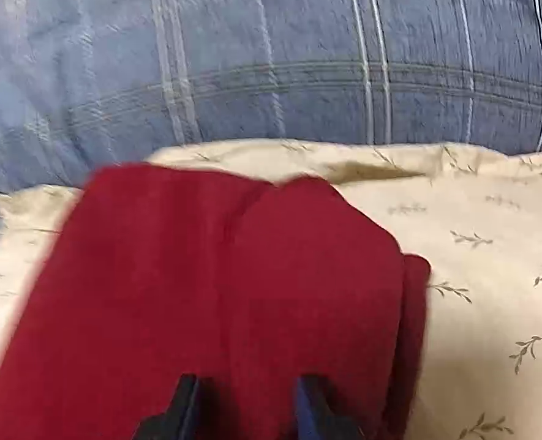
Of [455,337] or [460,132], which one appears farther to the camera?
[460,132]

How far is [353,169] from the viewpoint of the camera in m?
0.277

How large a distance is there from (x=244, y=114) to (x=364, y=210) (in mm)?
122

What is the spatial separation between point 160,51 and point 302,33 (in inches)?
4.47

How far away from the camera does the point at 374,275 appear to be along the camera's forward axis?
5.85 inches

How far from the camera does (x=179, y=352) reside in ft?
0.446

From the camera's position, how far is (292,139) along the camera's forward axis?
29.8 centimetres

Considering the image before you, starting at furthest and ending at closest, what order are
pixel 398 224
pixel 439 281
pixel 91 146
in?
pixel 91 146 > pixel 398 224 > pixel 439 281

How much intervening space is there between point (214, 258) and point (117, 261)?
0.051 meters

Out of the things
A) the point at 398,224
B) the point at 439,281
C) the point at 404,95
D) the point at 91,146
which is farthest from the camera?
the point at 91,146

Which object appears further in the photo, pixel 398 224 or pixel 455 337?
pixel 398 224

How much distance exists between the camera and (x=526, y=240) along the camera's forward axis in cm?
19.5

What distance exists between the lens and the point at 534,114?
250mm

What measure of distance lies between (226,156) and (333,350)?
0.202 meters

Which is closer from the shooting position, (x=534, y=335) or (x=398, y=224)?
(x=534, y=335)

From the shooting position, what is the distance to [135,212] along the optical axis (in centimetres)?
19.7

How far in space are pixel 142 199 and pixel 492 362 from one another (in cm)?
19.9

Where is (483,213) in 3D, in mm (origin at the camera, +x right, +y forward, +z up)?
(139, 221, 9)

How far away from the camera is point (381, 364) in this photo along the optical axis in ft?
0.407

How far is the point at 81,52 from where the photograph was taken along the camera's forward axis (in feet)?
0.938

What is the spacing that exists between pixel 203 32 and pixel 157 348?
0.243 meters

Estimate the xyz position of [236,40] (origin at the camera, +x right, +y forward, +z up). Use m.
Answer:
(-0.025, 0.272, 0.142)

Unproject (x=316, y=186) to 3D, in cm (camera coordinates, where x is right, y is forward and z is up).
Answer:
(2.4, 19.7, 1.8)
